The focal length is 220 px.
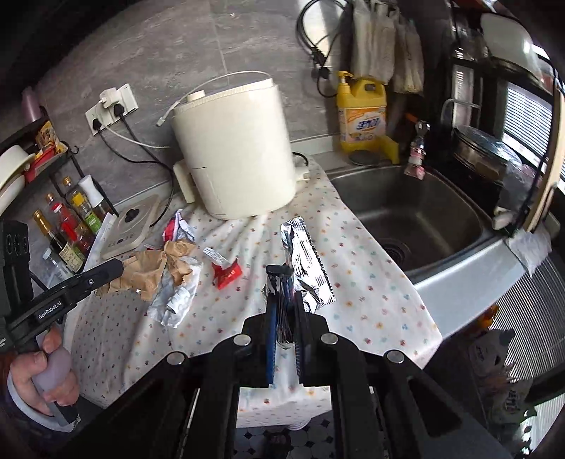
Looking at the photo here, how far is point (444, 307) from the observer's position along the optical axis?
23.5 cm

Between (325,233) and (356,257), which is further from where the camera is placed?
(325,233)

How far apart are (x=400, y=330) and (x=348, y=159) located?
47.1 centimetres

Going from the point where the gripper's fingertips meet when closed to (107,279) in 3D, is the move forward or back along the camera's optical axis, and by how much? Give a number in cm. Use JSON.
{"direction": "forward", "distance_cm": 2.5}

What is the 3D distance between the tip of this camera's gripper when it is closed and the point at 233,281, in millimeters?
225

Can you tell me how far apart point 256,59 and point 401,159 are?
1.531 feet

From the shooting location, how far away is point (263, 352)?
0.073 meters

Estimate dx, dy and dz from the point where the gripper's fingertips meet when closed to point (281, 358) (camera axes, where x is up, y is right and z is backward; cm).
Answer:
(-10.5, -0.2, -10.9)

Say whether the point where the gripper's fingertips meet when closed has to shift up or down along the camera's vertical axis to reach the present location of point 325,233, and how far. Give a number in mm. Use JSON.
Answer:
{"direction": "up", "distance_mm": 50}

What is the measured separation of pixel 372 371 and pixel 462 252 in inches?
14.14

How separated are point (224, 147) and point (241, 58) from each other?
31.7cm

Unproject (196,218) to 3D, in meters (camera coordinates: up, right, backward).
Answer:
(0.053, -0.197, -0.469)

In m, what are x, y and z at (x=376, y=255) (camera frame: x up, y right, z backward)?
(-0.020, 0.144, -0.310)

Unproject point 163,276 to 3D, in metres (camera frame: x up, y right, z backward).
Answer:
(-0.061, -0.213, -0.347)

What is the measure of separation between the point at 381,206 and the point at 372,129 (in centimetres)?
22.6

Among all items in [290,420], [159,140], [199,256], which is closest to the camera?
[290,420]

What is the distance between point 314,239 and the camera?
1.138ft

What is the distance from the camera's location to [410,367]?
5.4 centimetres

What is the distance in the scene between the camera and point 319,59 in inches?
16.26

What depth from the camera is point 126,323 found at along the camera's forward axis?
1.010 feet

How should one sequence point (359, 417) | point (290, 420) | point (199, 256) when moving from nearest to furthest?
point (359, 417), point (290, 420), point (199, 256)

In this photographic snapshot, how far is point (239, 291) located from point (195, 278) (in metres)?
0.082

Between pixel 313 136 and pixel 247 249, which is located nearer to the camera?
pixel 247 249

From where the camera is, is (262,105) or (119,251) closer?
(262,105)

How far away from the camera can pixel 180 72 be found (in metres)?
0.383

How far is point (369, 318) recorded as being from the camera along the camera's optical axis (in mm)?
249

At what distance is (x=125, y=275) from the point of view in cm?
17.6
